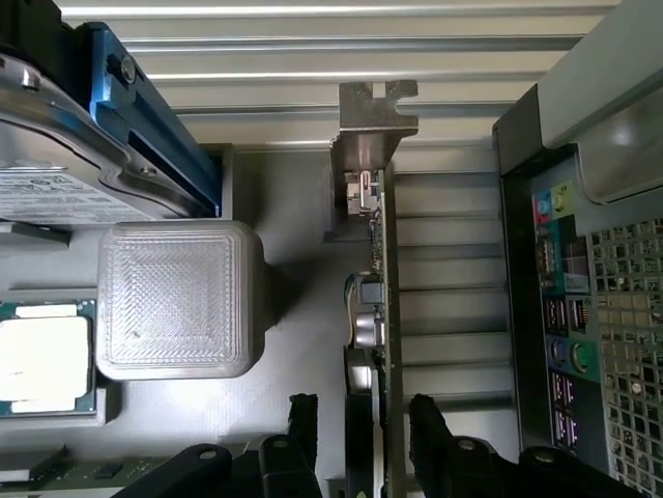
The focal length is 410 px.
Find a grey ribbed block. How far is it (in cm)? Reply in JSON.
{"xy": [181, 297], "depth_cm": 7.1}
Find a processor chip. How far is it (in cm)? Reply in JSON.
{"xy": [41, 358], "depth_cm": 19.0}
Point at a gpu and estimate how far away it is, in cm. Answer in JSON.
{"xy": [375, 311], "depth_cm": 14.1}
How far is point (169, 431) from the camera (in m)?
0.20
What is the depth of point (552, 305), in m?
0.19
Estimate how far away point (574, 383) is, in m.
0.18
